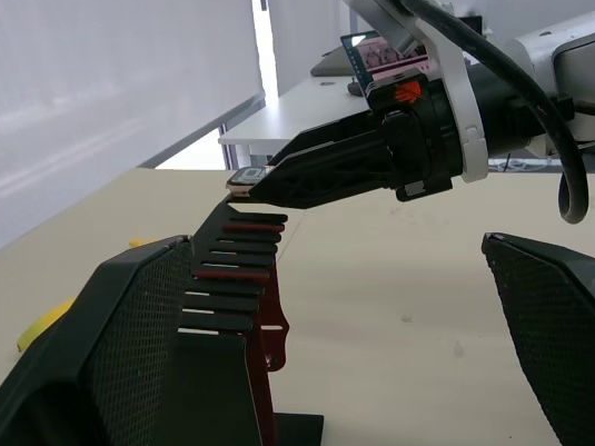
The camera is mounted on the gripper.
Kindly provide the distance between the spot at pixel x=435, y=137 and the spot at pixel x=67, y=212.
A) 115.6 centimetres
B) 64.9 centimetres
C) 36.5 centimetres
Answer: B
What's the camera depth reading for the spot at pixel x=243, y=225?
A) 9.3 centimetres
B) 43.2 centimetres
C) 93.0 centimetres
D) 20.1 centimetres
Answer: D
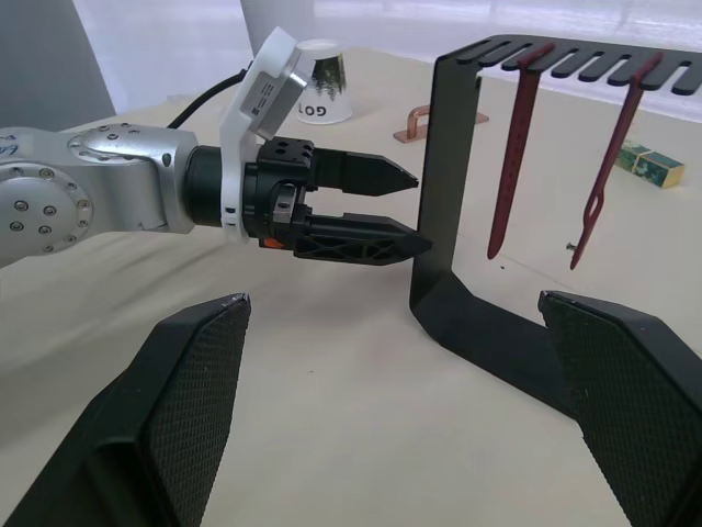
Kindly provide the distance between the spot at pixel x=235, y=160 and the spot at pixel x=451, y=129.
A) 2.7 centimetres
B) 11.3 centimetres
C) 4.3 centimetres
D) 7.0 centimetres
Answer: B
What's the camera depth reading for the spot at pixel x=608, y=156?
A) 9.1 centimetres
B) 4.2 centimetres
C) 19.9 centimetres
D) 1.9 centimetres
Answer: C
